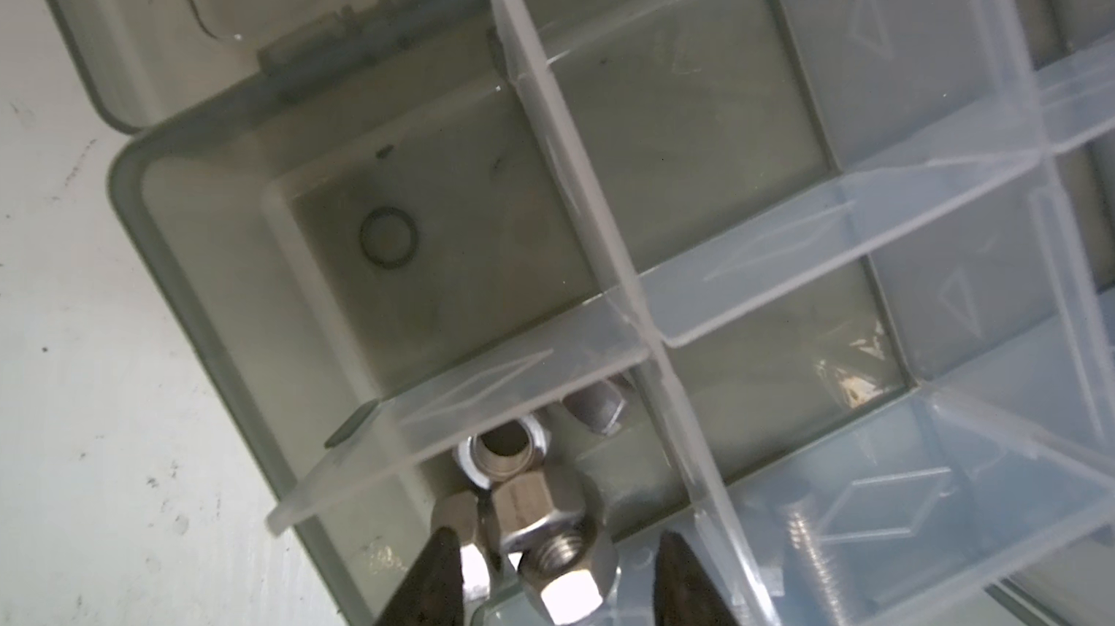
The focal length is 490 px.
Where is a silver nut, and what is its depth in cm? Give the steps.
Pixel: (569, 568)
Edge pixels: (529, 599), (616, 548)
Span in pixels = √((616 - 529)² + (599 - 548)²) = 101 px
Actual span ≈ 2.5 cm
Distance from the camera = focal length × actual span / span in pixels = 490 × 2.5 / 101 = 12.1 cm
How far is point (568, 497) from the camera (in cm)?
12.6
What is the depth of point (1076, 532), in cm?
9.0
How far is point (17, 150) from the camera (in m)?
0.127
